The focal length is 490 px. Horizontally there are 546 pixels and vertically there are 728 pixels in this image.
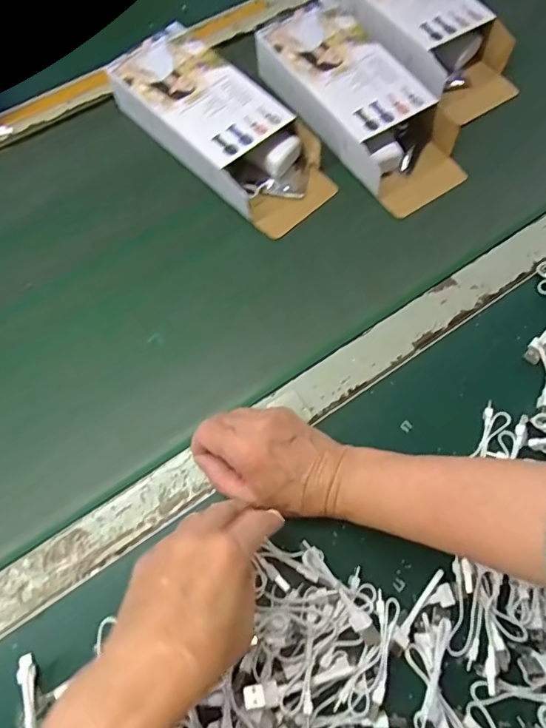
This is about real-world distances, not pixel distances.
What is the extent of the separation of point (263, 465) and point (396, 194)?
32.5cm

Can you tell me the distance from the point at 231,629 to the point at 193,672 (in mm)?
29

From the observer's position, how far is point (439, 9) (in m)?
0.54

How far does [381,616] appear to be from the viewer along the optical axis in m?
0.34

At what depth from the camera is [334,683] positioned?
0.33 m

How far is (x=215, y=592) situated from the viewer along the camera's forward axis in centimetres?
25.4

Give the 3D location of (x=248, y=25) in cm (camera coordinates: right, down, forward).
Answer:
(-3.1, -42.5, 61.9)

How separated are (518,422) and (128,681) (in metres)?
0.33

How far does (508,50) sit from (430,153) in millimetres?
152

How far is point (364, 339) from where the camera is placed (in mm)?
444

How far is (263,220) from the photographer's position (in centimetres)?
49.3

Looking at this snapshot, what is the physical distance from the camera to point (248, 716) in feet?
1.01

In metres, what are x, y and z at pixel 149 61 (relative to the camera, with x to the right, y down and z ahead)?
(-0.128, -0.314, 0.511)

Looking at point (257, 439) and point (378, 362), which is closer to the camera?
point (257, 439)

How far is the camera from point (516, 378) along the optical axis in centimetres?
42.6

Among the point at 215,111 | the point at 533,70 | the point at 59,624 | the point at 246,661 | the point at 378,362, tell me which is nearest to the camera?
the point at 246,661

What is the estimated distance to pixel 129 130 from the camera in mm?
538

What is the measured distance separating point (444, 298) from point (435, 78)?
0.24m

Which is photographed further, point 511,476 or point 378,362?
point 378,362

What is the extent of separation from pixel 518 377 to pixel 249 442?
24.5 cm

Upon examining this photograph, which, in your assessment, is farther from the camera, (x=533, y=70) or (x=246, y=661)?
(x=533, y=70)

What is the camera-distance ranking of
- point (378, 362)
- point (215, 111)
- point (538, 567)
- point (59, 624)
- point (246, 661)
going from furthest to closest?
point (215, 111)
point (378, 362)
point (59, 624)
point (246, 661)
point (538, 567)

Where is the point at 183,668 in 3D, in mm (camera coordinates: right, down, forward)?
(-41, 140, 227)
